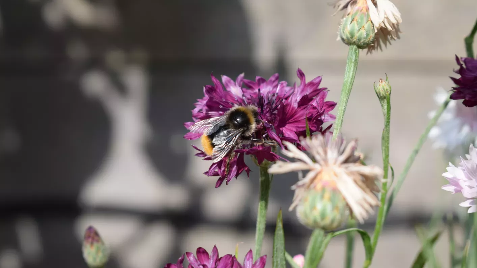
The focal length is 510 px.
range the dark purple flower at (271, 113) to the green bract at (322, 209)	50 mm
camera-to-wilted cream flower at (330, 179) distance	120 mm
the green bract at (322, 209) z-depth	118 mm
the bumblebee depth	166 mm
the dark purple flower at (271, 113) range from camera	161 mm
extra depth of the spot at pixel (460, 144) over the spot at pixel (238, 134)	63 mm
